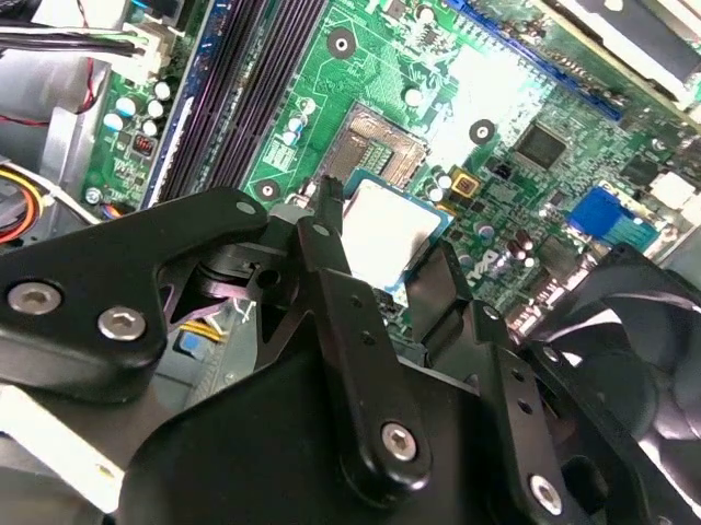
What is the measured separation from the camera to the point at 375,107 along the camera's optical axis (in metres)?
0.20

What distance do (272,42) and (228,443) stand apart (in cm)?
16.7

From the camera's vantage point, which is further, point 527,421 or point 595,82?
point 595,82

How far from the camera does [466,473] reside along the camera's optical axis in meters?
0.07

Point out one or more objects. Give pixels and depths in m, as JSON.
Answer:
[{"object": "cpu", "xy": [389, 234], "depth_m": 0.151}, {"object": "black fan", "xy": [641, 350], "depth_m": 0.157}]

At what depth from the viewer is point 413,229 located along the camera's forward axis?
151mm

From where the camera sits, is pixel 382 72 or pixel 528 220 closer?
pixel 382 72

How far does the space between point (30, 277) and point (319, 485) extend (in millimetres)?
53

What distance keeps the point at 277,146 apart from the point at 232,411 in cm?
15.9

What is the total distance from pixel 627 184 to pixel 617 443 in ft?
0.54

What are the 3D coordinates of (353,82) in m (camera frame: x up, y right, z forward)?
(0.077, 0.002, 0.189)

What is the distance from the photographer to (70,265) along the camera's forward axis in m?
0.07

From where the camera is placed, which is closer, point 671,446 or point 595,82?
point 671,446

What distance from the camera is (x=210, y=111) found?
18.9cm

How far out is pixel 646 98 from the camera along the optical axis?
0.434 ft

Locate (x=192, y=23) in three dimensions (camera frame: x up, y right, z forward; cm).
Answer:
(9.4, -6.2, 17.1)

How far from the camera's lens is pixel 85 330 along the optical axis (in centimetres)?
6.2

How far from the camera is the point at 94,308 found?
6.6 centimetres
